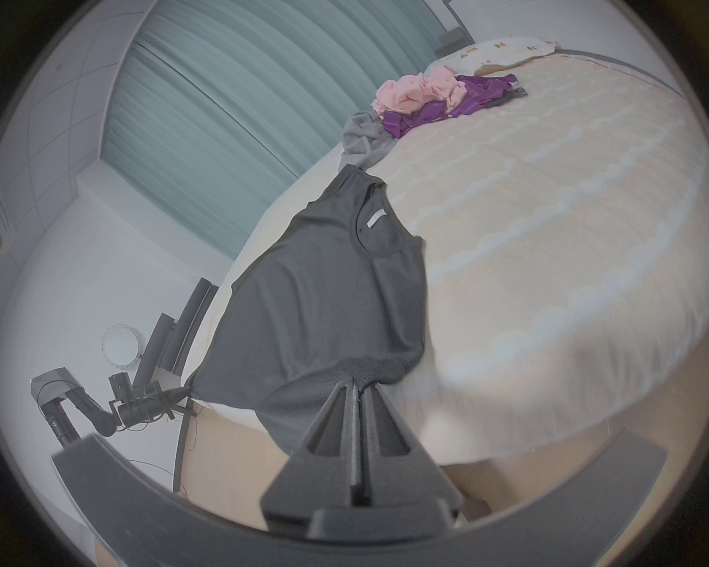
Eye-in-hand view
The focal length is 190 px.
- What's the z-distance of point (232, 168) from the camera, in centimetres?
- That's 146.3 centimetres.
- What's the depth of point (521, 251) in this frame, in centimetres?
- I'd say 11.1 centimetres.
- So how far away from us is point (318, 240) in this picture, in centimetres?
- The camera is 30.8 centimetres from point (318, 240).
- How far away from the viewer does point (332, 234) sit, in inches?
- Estimated at 11.4 inches.
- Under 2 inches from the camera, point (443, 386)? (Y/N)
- N
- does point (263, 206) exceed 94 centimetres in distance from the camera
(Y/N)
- Y
